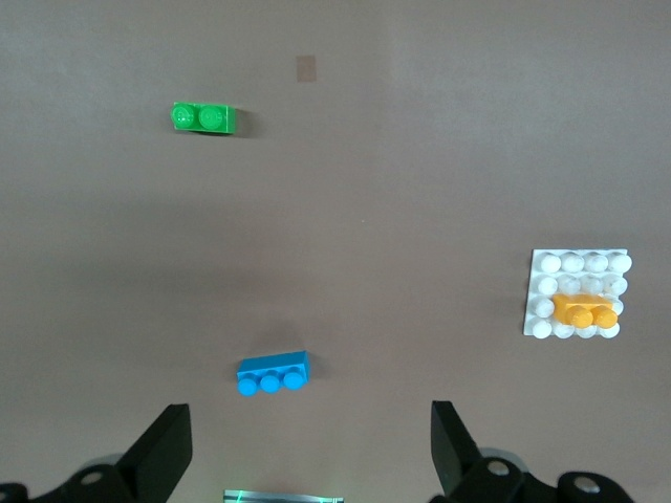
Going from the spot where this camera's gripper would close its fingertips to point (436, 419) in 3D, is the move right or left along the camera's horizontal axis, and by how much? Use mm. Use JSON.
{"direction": "right", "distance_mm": 46}

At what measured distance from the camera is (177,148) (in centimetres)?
51.3

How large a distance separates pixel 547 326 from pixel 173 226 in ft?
1.77

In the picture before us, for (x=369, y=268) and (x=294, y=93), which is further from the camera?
(x=369, y=268)

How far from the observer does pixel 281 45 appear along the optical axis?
0.48 metres

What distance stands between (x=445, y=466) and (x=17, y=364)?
705 mm

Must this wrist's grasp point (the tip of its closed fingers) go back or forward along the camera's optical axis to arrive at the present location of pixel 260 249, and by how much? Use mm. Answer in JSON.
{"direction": "forward", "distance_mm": 387}

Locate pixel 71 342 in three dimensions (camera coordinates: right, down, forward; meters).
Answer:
(-0.391, 0.126, 0.590)

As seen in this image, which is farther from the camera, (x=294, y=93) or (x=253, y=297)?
(x=253, y=297)

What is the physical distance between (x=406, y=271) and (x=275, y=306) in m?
0.19

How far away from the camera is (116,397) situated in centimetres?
61.8

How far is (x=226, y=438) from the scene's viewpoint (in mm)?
639

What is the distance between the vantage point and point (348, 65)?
0.48m

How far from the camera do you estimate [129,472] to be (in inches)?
4.58

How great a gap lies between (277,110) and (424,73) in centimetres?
18.4

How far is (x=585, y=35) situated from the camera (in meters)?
0.47

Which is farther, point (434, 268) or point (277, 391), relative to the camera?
point (277, 391)

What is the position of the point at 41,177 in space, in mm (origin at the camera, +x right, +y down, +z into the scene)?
(-386, -102, 522)

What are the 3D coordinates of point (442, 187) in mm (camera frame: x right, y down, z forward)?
(135, -89, 526)

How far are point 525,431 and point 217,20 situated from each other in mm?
723

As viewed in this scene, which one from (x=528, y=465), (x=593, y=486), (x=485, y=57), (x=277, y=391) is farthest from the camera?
(x=528, y=465)

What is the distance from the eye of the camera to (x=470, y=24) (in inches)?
18.58

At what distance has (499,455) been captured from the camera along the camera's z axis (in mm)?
649

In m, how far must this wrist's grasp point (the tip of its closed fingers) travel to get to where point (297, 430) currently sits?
0.52

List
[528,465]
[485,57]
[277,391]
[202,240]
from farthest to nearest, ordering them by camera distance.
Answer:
[528,465]
[277,391]
[202,240]
[485,57]

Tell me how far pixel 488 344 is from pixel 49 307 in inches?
24.91

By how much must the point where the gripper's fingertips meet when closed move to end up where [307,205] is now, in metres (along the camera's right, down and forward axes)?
(-0.030, -0.128, 0.369)
